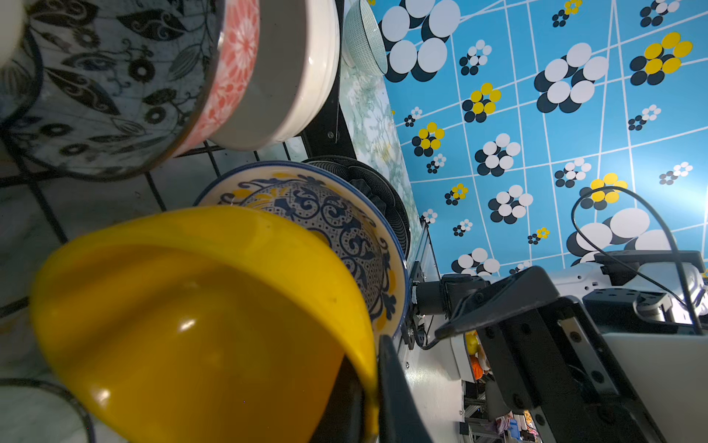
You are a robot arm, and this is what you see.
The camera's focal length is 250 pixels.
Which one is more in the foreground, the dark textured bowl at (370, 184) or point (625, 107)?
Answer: dark textured bowl at (370, 184)
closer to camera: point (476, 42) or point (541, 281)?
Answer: point (541, 281)
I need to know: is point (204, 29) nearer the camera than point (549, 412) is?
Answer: Yep.
